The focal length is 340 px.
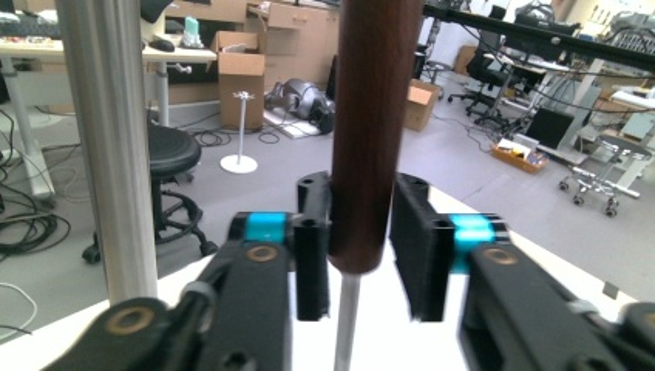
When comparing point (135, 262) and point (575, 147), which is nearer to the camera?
point (135, 262)

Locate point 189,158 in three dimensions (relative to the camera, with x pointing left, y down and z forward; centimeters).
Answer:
(45.2, -8.9, 109.2)

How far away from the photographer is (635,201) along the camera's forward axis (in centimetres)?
268.7

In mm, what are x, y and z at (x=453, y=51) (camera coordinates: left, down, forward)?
(-1793, -1909, 4763)

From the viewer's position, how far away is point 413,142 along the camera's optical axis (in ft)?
9.305

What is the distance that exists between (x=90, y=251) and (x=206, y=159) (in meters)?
0.849

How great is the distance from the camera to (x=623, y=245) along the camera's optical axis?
2046 millimetres

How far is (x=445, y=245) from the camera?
77 mm

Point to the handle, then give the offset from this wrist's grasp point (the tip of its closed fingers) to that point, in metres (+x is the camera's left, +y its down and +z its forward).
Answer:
(368, 132), offset (-0.001, -0.021, -0.026)

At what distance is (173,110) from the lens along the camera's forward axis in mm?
2438

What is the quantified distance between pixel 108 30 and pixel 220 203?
160.0cm

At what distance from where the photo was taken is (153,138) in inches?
44.73

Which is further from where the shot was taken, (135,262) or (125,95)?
(135,262)

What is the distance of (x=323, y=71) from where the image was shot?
337.2cm

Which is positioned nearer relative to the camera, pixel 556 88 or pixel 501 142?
pixel 501 142

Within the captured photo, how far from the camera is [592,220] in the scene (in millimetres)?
2250

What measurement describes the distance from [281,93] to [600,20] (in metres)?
3.697

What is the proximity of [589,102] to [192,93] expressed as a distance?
361.5 cm
